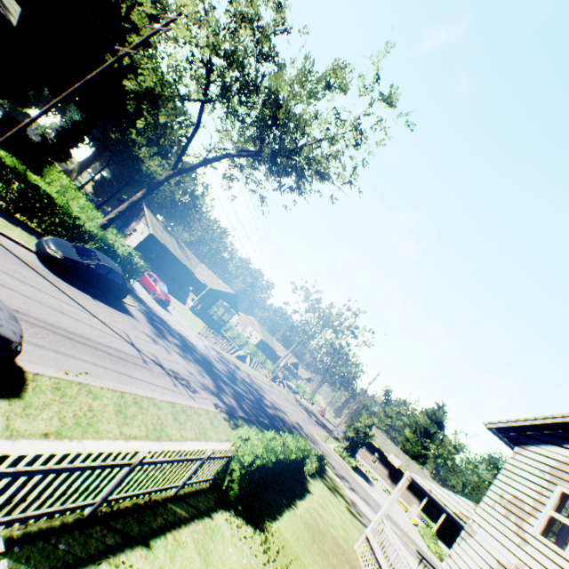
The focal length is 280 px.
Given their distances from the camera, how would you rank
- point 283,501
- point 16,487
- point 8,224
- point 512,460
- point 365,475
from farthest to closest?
point 365,475 > point 8,224 > point 283,501 > point 512,460 > point 16,487

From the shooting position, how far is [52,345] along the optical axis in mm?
8188

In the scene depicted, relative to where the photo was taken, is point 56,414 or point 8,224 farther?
point 8,224

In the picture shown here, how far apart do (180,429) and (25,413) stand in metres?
5.17

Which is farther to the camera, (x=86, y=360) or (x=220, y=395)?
(x=220, y=395)

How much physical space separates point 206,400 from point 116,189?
77.1m

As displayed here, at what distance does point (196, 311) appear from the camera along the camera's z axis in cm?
4850

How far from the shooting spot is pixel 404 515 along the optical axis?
135 feet

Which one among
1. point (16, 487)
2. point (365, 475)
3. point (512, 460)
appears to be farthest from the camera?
point (365, 475)

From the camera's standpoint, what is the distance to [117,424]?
736cm

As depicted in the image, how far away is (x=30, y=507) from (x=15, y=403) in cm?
244

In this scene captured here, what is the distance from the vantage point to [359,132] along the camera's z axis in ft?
58.2

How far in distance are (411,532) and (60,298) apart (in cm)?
4065

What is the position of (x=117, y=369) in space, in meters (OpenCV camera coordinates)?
(-5.90, 3.01, 10.07)

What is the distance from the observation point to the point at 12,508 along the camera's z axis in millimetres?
3709

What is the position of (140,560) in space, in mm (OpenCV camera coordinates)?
(-2523, 4821, 4969)

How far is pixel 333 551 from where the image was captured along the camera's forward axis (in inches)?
456

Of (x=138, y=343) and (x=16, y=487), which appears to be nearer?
(x=16, y=487)

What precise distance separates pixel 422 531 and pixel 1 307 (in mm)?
48792

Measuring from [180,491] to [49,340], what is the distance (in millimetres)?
5620

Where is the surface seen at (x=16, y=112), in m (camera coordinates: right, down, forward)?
(-70.72, -45.39, 75.06)

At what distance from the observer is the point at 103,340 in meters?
11.0

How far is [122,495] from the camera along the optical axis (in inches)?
212
